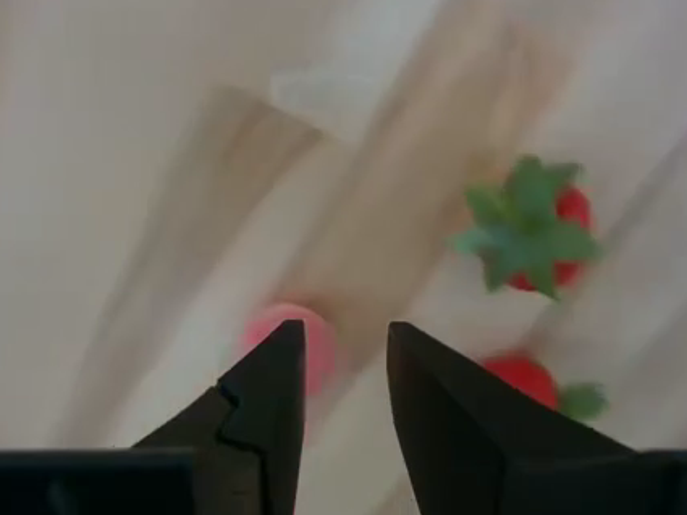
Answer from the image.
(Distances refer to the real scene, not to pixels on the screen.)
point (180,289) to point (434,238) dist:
7.9 cm
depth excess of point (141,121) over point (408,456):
3.9 cm
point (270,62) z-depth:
13.2 cm
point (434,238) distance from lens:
16.3 cm
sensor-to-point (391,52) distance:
13.7 cm
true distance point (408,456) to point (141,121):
10.3 cm
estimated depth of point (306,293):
16.4 cm
